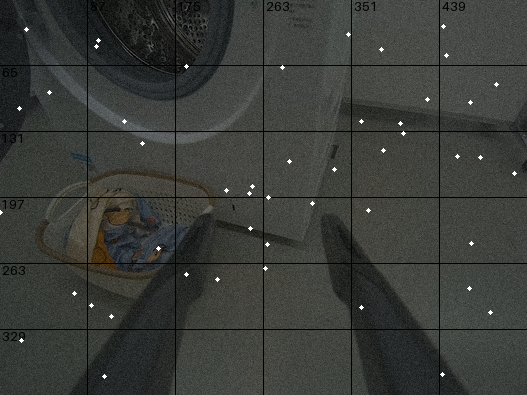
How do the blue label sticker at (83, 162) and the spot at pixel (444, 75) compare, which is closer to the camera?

the blue label sticker at (83, 162)

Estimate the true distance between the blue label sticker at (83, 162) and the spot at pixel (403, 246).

0.752 m

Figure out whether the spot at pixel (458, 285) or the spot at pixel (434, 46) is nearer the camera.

the spot at pixel (458, 285)

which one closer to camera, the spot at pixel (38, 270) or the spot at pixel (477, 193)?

the spot at pixel (38, 270)

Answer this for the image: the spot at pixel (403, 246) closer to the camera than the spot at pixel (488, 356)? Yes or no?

no

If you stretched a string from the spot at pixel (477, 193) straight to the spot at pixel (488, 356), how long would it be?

0.447 m

